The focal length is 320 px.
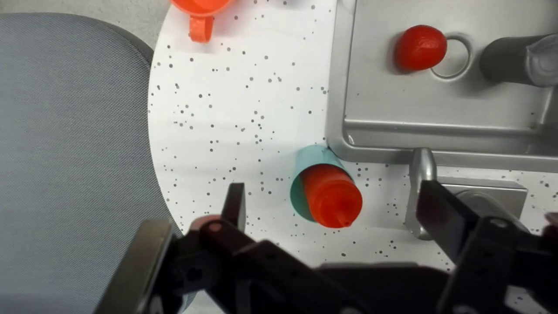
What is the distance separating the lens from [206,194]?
0.311 m

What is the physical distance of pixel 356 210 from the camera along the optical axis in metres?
0.204

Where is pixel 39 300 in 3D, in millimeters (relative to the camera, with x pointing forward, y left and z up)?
(481, 358, -216)

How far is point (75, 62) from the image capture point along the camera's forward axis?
0.383 metres

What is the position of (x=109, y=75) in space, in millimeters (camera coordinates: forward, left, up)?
(381, 201, 98)

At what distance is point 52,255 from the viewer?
458 mm

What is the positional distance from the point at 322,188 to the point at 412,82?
0.624 ft

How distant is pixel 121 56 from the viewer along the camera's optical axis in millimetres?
377

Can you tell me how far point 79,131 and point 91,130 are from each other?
0.63 inches

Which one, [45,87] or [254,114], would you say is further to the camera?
[45,87]

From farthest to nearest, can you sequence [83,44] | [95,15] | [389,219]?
[95,15], [83,44], [389,219]

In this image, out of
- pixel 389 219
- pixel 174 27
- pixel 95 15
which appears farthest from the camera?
pixel 95 15

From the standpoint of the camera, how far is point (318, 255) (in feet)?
1.053

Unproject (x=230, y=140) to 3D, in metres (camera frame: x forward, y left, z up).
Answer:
(0.295, 0.044, 0.015)

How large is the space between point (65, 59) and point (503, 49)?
18.39 inches

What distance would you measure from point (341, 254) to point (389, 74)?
189mm

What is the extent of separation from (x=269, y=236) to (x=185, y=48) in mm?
192

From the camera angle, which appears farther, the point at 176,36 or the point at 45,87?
the point at 45,87

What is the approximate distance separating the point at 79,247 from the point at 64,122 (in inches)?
7.01

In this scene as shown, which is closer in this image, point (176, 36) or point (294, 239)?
point (176, 36)

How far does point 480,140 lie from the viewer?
0.304 meters

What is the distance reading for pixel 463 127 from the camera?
33.5 centimetres

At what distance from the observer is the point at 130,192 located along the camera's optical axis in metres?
0.419
